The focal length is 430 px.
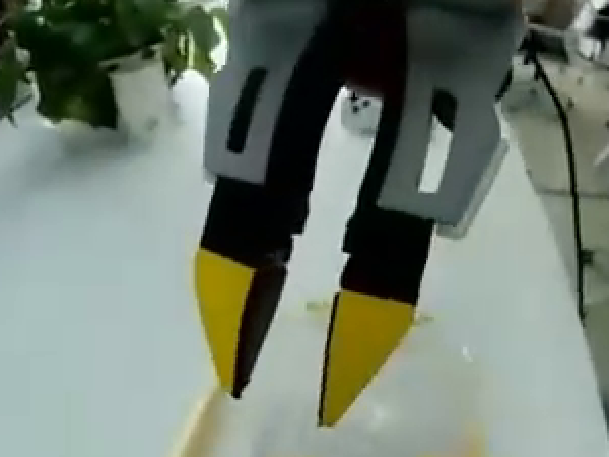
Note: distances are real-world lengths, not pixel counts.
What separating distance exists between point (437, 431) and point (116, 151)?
560 millimetres

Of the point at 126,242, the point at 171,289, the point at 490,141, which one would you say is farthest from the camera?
the point at 126,242

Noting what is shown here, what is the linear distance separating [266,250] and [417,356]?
172mm

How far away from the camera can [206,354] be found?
0.279 meters

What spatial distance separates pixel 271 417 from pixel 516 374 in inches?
6.12

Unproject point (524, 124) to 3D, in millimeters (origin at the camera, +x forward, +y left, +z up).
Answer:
(2229, -1260, 629)

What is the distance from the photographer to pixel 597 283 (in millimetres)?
1187

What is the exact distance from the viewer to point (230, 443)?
0.732 ft

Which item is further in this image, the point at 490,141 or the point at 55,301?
the point at 55,301

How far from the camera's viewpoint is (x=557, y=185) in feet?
5.552

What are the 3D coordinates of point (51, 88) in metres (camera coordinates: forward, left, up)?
(0.534, 0.378, 0.209)

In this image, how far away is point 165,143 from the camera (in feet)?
1.905

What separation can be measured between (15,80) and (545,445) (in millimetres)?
679

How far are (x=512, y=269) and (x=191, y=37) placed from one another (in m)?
0.557

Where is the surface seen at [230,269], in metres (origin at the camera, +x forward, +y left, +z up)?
(0.127, 0.022, -0.012)

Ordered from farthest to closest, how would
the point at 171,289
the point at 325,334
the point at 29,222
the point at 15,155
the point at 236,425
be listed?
the point at 15,155 > the point at 29,222 > the point at 171,289 > the point at 325,334 > the point at 236,425

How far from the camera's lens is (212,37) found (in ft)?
2.068

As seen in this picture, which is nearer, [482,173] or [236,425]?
[482,173]

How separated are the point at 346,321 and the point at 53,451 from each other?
0.237 metres

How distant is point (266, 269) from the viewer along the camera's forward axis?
130 mm

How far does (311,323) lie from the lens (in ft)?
0.960

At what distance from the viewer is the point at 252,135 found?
0.123 meters

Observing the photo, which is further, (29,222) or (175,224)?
(29,222)
